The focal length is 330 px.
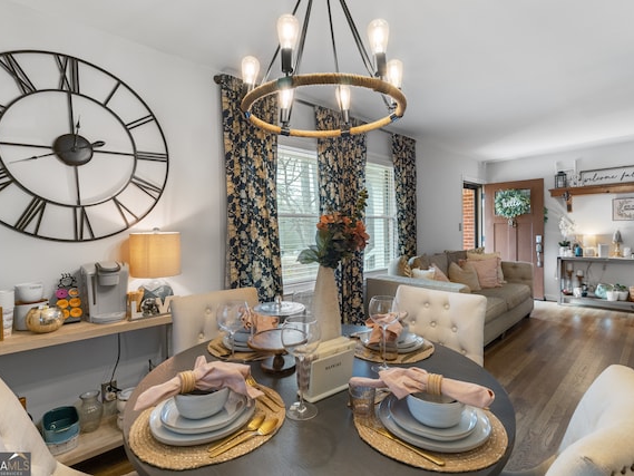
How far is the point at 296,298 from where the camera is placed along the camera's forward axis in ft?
5.86

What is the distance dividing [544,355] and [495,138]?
302 cm

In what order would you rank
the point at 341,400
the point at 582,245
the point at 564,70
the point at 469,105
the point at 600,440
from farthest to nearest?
the point at 582,245 > the point at 469,105 > the point at 564,70 > the point at 341,400 > the point at 600,440

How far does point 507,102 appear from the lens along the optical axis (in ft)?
11.2

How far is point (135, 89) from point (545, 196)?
6438 millimetres

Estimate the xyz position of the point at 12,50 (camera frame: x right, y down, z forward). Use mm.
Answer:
(-1689, -1040, 1834)

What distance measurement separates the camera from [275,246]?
9.45 ft

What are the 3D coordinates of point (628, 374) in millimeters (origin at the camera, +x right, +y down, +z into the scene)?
(788, 343, 837)

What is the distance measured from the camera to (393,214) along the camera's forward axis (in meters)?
4.34

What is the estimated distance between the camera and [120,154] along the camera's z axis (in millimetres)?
2197

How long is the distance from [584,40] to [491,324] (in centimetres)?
260

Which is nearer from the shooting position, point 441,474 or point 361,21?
point 441,474

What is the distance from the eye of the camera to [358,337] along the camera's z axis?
1.53 metres

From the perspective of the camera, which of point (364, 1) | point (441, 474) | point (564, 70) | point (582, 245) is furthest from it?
point (582, 245)

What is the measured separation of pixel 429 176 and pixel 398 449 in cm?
471

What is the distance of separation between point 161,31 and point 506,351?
4227 mm

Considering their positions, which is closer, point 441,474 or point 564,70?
point 441,474

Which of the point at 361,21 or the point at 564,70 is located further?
the point at 564,70

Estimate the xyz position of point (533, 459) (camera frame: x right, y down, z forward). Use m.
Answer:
(1.25, 1.28, 1.92)

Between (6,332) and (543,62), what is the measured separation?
394cm

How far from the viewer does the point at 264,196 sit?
280 cm

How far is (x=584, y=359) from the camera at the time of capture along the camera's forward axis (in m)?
3.31

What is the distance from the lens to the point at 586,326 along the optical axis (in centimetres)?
438
